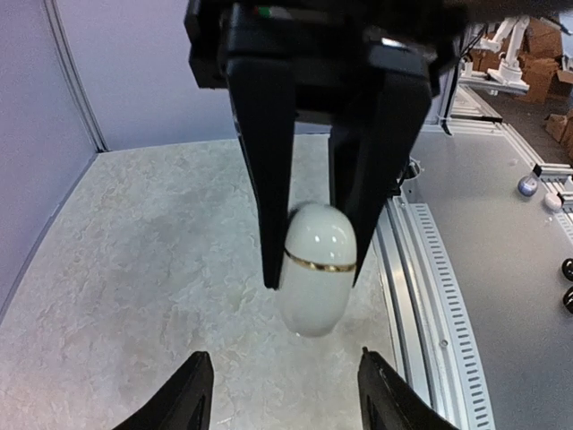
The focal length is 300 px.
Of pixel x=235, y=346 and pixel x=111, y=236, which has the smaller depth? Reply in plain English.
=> Of pixel x=235, y=346 and pixel x=111, y=236, the shallower in depth is pixel x=235, y=346.
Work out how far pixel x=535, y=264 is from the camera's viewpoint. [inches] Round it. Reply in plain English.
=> The depth of pixel x=535, y=264 is 17 in.
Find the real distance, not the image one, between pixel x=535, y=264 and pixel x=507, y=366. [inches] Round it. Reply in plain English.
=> The 3D distance between pixel x=535, y=264 and pixel x=507, y=366 comes to 9 in.
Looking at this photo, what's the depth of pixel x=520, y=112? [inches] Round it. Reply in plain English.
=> The depth of pixel x=520, y=112 is 101 in.
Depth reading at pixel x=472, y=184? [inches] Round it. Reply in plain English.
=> Looking through the camera, pixel x=472, y=184 is about 23 in away.
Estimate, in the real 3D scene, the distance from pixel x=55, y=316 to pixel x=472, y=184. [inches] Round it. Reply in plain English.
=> In the real scene, pixel x=55, y=316 and pixel x=472, y=184 are separated by 34 in, point to point.
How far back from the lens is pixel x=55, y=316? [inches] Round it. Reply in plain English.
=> Pixel x=55, y=316 has a depth from the camera of 16 in.
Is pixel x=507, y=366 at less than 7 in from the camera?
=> no
